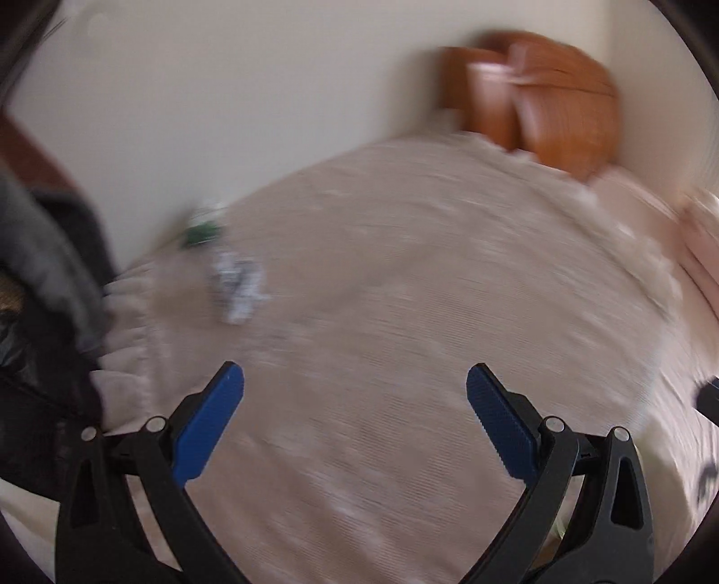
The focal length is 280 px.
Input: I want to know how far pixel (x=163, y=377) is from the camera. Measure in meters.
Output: Close to 0.241 meters.
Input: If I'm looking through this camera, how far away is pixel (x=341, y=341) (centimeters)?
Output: Approximately 24.6 centimeters.
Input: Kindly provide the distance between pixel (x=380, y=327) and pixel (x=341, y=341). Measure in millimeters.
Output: I'd say 37 millimeters.
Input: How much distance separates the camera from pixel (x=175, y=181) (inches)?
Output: Maybe 13.9 inches.
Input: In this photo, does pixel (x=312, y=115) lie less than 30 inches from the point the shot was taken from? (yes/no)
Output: Yes
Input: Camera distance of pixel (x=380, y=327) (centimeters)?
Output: Its depth is about 24.9 centimeters.
